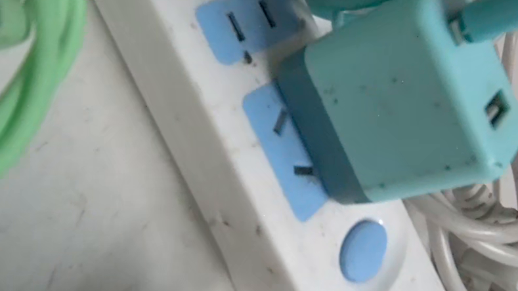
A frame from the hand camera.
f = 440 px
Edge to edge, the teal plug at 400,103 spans 1.9 in.
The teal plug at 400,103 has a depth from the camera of 3.7 in.
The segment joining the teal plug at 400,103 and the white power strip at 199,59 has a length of 1.8 in.
